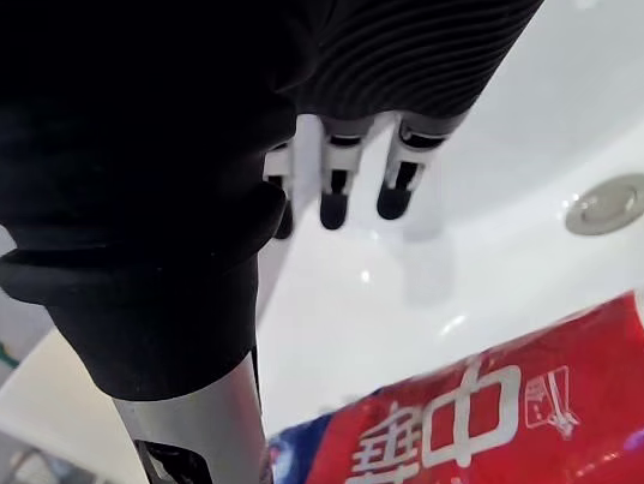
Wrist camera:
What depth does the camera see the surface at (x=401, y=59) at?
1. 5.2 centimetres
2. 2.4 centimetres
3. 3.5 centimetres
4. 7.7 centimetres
4. 7.7 centimetres

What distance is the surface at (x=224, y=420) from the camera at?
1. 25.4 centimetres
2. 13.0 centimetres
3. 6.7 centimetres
3. 6.7 centimetres

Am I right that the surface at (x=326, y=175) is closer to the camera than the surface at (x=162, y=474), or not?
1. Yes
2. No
2. No

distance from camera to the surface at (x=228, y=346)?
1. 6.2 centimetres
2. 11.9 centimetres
1. 6.2 centimetres

